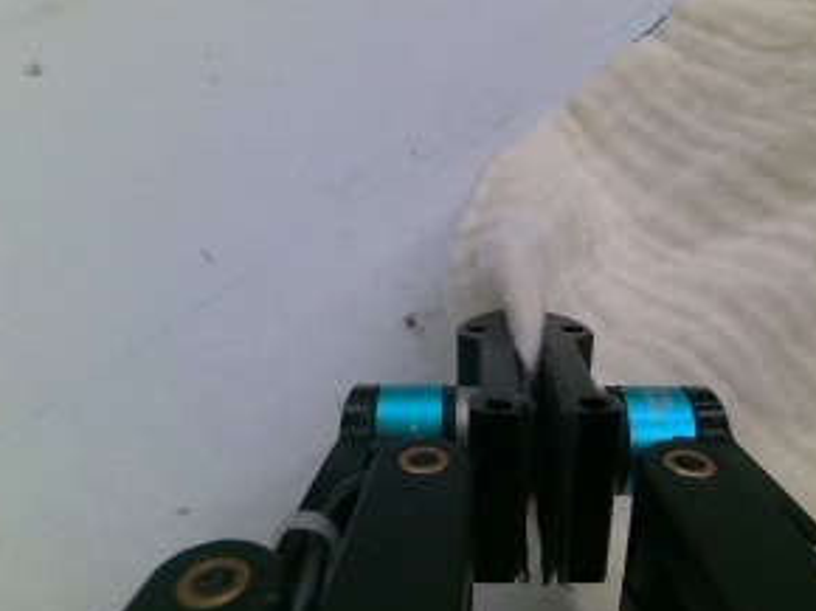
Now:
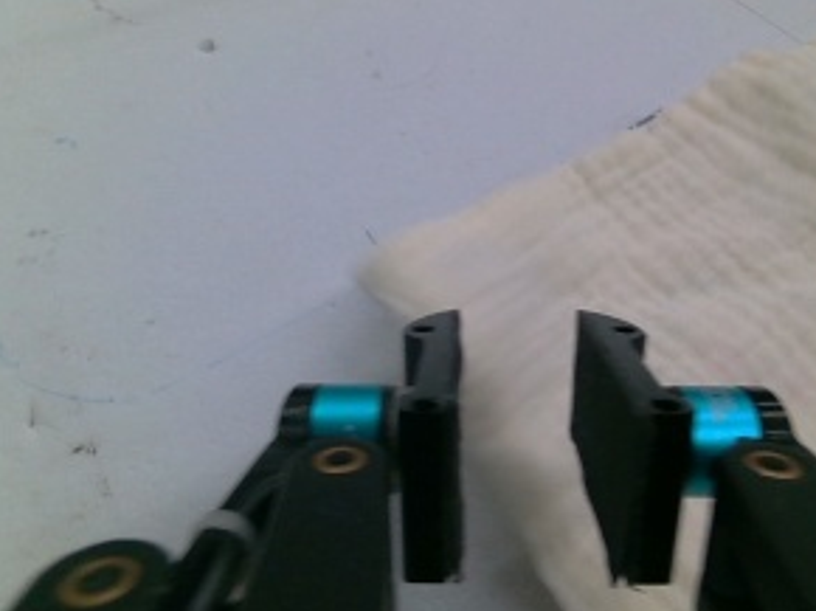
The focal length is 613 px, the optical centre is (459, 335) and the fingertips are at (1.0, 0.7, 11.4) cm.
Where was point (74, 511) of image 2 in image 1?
out of view
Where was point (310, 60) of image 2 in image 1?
[145, 72]
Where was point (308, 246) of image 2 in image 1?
[141, 276]
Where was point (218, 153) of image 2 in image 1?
[45, 186]
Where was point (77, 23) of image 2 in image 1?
out of view
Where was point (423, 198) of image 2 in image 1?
[265, 207]
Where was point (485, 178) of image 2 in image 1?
[331, 177]
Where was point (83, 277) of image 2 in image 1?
out of view
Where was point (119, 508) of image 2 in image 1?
out of view
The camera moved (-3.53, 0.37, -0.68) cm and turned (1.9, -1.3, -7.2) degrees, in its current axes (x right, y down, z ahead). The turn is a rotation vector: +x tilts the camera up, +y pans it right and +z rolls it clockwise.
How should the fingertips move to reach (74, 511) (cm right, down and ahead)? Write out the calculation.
Match in image 1: out of view, so can't triangulate
Depth by eye ≈ 12.5 cm
Right of the camera = (x - centre x) × depth / focal length = (74 - 459) × 12.5 / 613 = -7.9 cm
Down from the camera = (y - centre y) × depth / focal length = (511 - 335) × 12.5 / 613 = 3.6 cm
Offset = (right, down, depth) - fingertips = (-7.9, 3.6, 12.5) - (1.0, 0.7, 11.4) = (-8.9, 2.9, 1.1) cm
Between the fingers? no
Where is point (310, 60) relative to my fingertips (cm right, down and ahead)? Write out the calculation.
Match in image 1: (145, 72)
Lens distortion: small
Corrected for the turn = (145, 72) rotated by (-1.9, 1.3, 7.2) degrees = (200, 63)
Parallax in x = 200 - 310 = -110 px
Pixels from centre = 200 - 459 = -259 px
Depth = (focal length × move right - pixels from centre × move ahead) / parallax = (613 × (-3.53) - (-259) × (-0.68)) / (-110) = (-2163.89 - 176.12) / (-110) = -2340.01 / (-110) = 21.3 cm
Right of the camera = (x - centre x) × depth / focal length = (310 - 459) × 21.3 / 613 = -5.2 cm
Down from the camera = (y - centre y) × depth / focal length = (60 - 335) × 21.3 / 613 = -9.6 cm
Offset = (right, down, depth) - fingertips = (-5.2, -9.6, 21.3) - (1.0, 0.7, 11.4) = (-6.2, -10.3, 9.9) cm
Between the fingers? no
